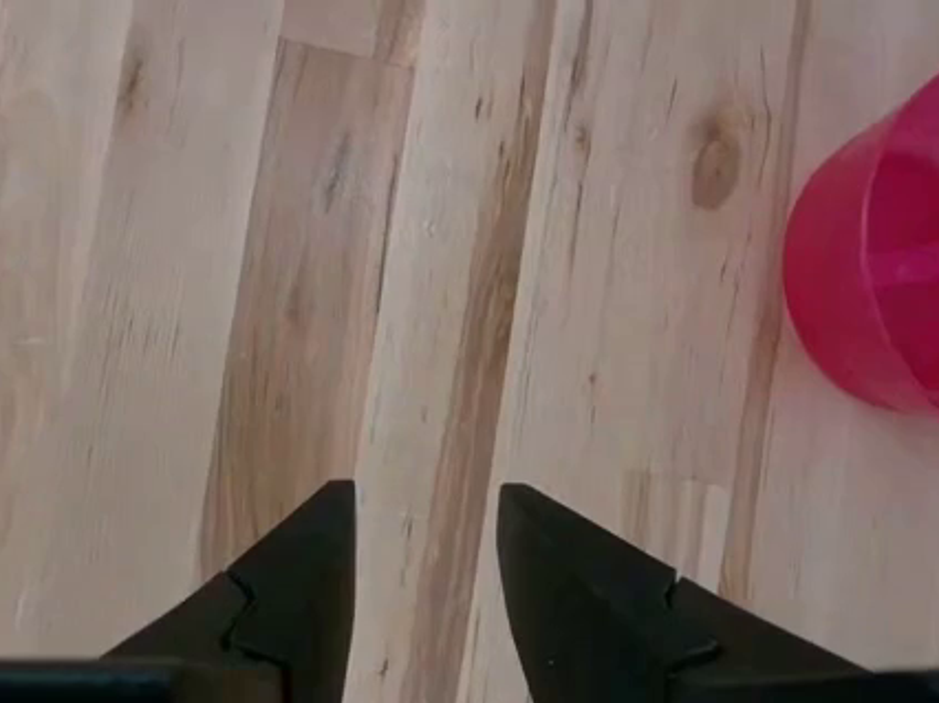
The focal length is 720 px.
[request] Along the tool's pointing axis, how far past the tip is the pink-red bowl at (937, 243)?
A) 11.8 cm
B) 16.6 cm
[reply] B) 16.6 cm
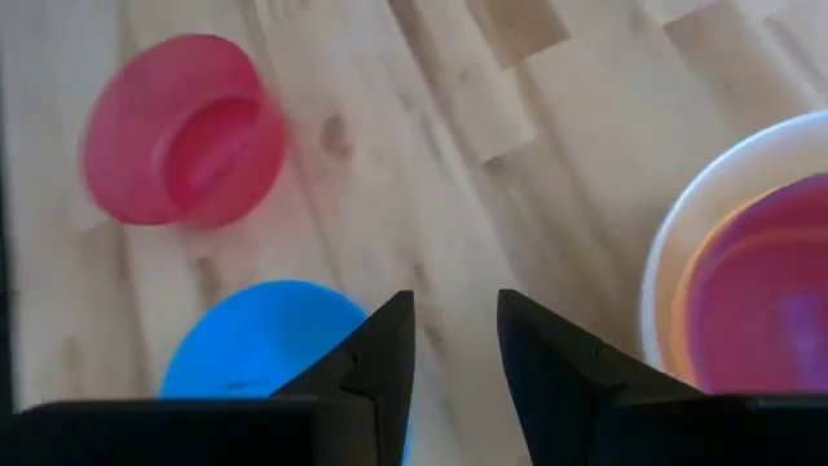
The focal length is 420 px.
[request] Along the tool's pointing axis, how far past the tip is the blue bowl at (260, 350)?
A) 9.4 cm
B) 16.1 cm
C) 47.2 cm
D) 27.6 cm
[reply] A) 9.4 cm
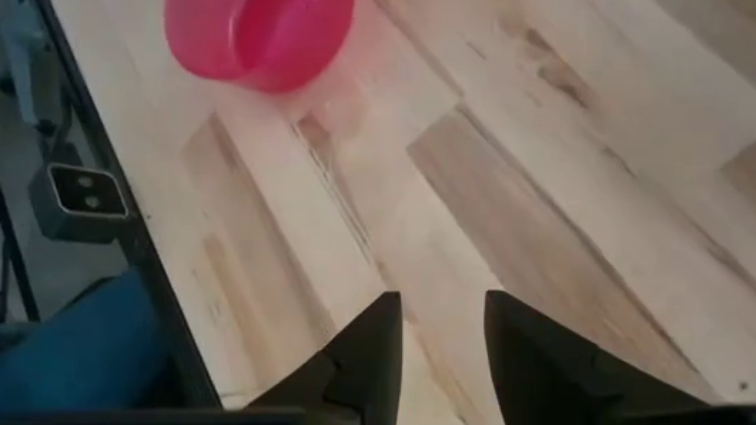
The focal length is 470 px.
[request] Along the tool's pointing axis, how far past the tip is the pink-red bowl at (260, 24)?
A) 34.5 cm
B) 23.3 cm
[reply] B) 23.3 cm
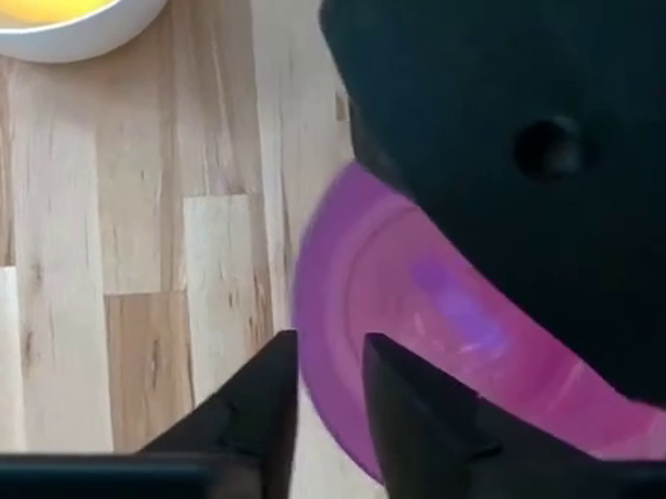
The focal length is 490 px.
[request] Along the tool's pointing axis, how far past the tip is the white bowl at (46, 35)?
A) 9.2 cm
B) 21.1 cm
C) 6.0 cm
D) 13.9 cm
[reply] D) 13.9 cm
